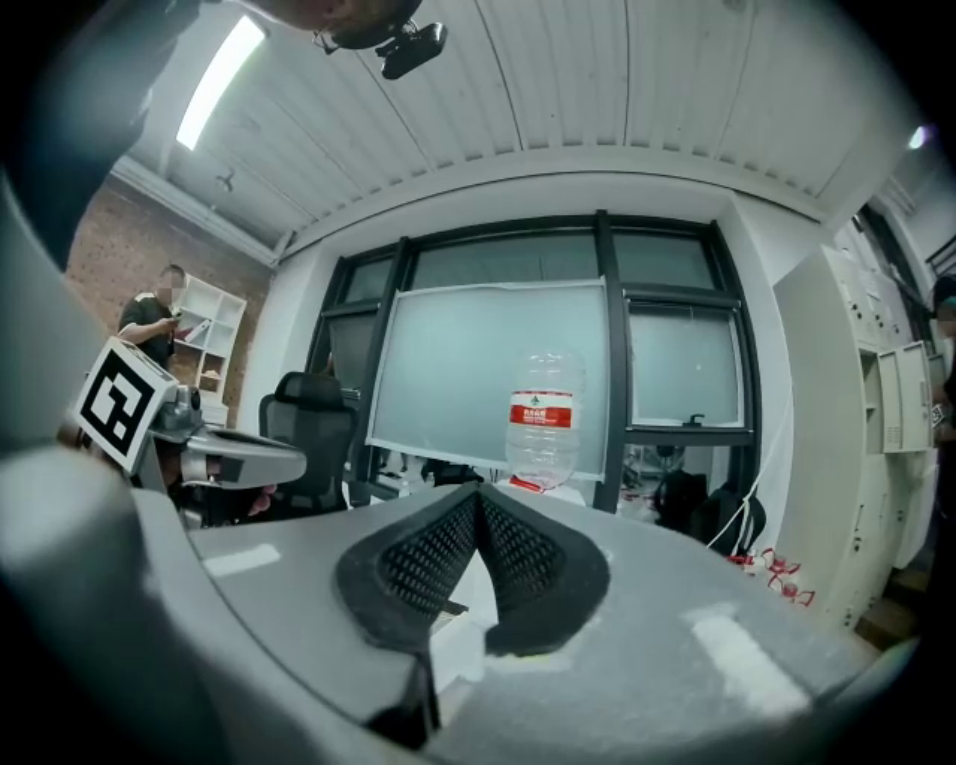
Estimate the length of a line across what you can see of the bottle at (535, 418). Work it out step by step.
Physical size ≈ 20.0 cm
Endpoints: (509, 417), (578, 422)
Size in pixels = √((578 - 509)² + (422 - 417)²) = 69 px
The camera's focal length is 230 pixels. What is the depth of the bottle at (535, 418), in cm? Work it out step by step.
Distance from the camera = focal length · physical size / size in pixels = 230 · 20.0 / 69 = 66.7 cm
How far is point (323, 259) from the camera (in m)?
1.86
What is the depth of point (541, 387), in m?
0.63
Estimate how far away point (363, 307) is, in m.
1.73
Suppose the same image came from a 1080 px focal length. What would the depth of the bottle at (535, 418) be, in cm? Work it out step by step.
Distance from the camera = focal length · physical size / size in pixels = 1080 · 20.0 / 69 = 313.0 cm
